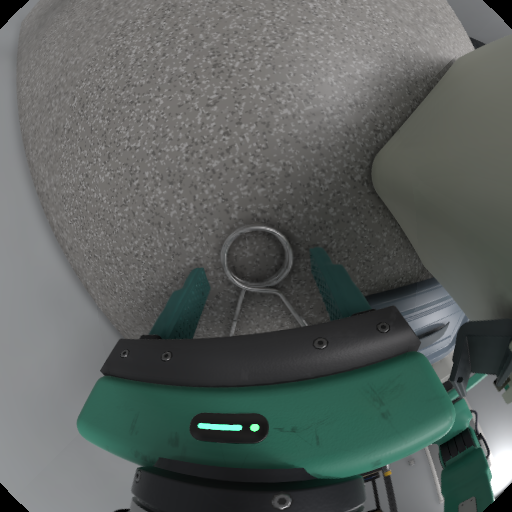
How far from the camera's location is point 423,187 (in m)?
0.076

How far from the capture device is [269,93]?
122mm

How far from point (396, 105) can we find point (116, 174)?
25.9 cm

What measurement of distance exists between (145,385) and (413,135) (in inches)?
7.39

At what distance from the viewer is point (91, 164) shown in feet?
0.467

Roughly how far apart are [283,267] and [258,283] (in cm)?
2.7

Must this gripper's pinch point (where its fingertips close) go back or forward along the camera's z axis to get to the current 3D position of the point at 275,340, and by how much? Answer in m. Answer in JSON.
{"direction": "back", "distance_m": 0.093}

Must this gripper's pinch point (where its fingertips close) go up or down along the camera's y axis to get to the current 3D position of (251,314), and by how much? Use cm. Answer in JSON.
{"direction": "down", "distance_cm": 5.1}

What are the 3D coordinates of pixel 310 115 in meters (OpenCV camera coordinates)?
(0.042, -0.108, 0.129)

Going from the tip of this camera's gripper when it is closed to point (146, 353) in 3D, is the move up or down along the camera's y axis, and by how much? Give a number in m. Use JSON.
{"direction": "down", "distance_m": 0.025}

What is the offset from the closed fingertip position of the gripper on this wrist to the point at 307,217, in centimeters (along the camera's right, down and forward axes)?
(4.2, -4.2, 1.3)

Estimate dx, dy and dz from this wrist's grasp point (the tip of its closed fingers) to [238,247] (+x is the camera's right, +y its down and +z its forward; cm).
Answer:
(-1.6, -1.7, 2.6)

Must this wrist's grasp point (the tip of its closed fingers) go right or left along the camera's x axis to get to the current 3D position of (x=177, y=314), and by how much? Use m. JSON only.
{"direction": "left", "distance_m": 0.044}

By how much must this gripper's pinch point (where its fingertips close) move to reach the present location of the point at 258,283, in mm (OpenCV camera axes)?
(1, 15, 33)

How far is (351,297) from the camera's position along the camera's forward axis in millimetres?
86

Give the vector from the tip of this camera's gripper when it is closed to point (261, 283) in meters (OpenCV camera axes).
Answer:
(0.004, 0.015, 0.032)

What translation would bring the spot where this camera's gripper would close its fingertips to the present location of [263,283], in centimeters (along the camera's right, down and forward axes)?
(0.6, 1.5, 3.2)

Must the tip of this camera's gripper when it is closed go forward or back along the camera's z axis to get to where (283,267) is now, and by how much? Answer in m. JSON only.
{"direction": "forward", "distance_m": 0.025}

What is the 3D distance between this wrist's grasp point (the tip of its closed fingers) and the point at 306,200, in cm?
6.8

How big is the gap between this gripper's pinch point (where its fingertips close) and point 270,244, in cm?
3.3
